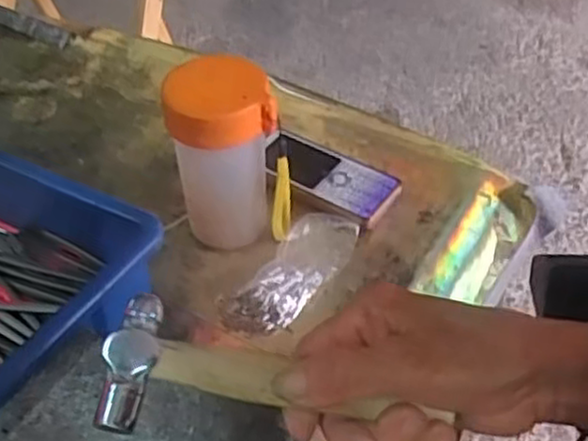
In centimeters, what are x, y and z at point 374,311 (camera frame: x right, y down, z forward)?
(3.4, 3.9, 31.0)

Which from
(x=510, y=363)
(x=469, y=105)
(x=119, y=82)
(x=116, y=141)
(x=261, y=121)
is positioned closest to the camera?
(x=510, y=363)

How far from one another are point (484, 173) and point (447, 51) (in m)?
1.178

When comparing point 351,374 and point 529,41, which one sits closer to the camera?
point 351,374

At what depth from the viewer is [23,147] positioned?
0.630 metres

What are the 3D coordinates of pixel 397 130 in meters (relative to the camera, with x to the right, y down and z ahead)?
(0.088, -0.076, 0.627)

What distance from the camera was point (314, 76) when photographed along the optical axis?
1654mm

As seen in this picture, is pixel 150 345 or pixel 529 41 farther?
pixel 529 41

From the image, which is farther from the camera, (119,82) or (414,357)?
(119,82)

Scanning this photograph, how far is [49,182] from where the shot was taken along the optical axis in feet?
1.613

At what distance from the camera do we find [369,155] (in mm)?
627

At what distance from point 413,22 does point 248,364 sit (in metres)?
1.586

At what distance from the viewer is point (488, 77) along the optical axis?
5.381ft

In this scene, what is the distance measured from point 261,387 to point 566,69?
152.3cm

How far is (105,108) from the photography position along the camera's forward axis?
67.0cm

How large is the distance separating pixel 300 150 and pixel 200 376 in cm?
31.7

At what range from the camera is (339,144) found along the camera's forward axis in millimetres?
637

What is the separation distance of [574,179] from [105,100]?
100.6cm

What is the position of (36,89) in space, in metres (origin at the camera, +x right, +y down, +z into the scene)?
(-0.247, -0.125, 0.689)

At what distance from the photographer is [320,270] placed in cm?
52.0

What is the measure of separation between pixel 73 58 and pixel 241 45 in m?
1.078

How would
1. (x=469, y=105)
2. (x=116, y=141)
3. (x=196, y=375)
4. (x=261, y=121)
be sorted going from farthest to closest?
(x=469, y=105) → (x=116, y=141) → (x=261, y=121) → (x=196, y=375)

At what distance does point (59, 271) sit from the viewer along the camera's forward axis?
1.603 feet
